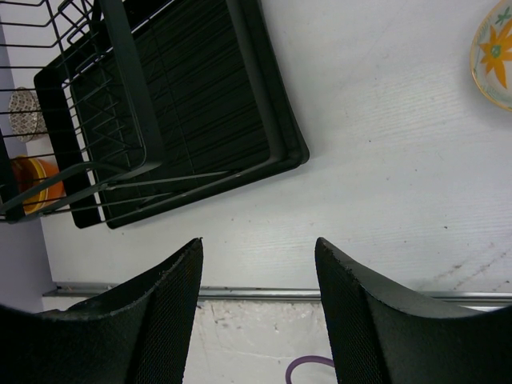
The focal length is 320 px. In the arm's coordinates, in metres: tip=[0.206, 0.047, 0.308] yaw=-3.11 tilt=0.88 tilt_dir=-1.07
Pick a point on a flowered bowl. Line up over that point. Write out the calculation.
Flowered bowl: pixel (495, 52)
Going straight down, the gripper lands at: (372, 186)
Error right in the picture: about 0.120 m
Error up in the picture: about 0.145 m
Picture right, in the arm's axes = (cos(yaw), sin(yaw)) = (cos(-3.11), sin(-3.11)) = (-1.000, -0.032)
Picture up, in the arm's axes = (-sin(yaw), cos(yaw)) = (0.032, -1.000)
Move = error right * picture right + error up * picture up = 0.120 * (-1.000, -0.032) + 0.145 * (0.032, -1.000) = (-0.115, -0.149) m
Goal = tip + move = (0.206, 0.047) + (-0.115, -0.149) = (0.091, -0.102) m
Length of the move = sqrt((-0.115)^2 + (-0.149)^2) = 0.188 m
Lined up before moving (within 0.02 m)? 0.188 >= 0.02, so no
